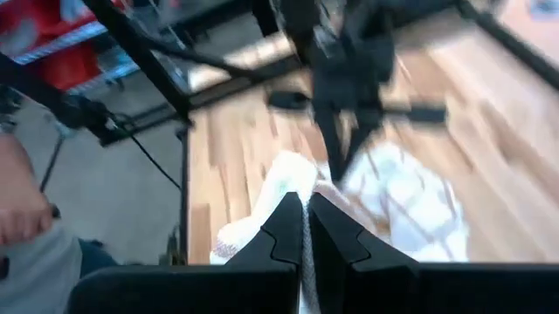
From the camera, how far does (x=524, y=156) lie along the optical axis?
44.8cm

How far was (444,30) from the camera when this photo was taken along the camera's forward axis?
668mm

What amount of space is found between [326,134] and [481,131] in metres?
0.360

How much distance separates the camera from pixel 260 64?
2.577 feet

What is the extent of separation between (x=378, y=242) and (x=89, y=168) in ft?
8.435

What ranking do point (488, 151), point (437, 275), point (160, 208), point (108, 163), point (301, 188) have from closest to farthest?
point (437, 275) < point (301, 188) < point (488, 151) < point (160, 208) < point (108, 163)

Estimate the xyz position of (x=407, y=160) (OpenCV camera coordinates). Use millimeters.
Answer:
(233, 4, 505)

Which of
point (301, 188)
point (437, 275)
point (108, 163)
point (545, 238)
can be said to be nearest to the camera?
point (437, 275)

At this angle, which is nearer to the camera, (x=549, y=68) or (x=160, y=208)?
(x=549, y=68)

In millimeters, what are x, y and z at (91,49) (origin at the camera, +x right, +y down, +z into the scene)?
(-1726, -1007, 2591)

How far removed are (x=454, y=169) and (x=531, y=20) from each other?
0.468 meters

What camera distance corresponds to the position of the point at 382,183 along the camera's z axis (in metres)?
0.492

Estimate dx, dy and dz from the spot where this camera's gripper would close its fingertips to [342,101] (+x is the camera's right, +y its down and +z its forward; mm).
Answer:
(56, -76, 181)

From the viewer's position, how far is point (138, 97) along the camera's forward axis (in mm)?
2460

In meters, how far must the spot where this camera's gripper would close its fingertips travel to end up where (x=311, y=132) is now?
0.515

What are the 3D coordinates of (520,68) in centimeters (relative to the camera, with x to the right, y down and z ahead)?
(47.2, -17.4, 54.5)

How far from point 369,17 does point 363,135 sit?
11.3 centimetres

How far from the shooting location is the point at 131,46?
62.9 cm

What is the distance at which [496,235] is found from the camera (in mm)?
403

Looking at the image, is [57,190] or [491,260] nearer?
[491,260]

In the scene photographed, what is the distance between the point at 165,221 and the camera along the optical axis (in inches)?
65.07

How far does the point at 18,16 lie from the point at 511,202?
11.226 feet

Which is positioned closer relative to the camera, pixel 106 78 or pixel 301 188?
pixel 301 188

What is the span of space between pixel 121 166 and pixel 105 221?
0.427m

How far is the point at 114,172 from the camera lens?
2.044 metres

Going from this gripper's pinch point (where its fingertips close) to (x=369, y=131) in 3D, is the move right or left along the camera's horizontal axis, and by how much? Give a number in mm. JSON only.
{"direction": "right", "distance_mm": 85}

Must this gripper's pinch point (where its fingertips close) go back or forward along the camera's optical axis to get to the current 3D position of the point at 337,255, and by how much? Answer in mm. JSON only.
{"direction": "back", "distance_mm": 44}
